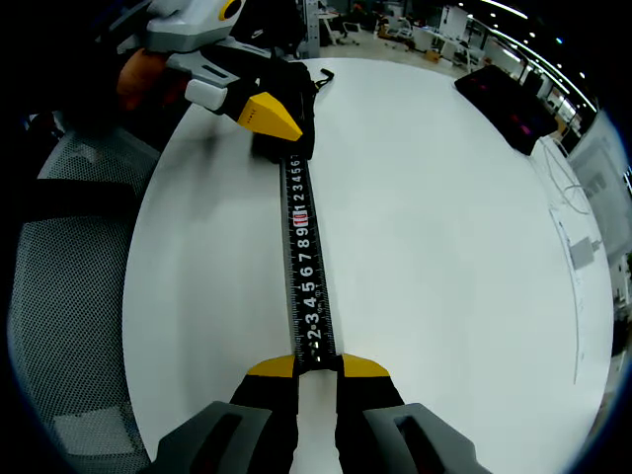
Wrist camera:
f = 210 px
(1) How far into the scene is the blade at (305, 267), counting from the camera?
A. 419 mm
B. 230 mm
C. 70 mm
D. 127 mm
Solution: D.
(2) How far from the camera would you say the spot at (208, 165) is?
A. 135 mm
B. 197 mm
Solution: B.
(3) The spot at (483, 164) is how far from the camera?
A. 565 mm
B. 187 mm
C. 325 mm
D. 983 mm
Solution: B.
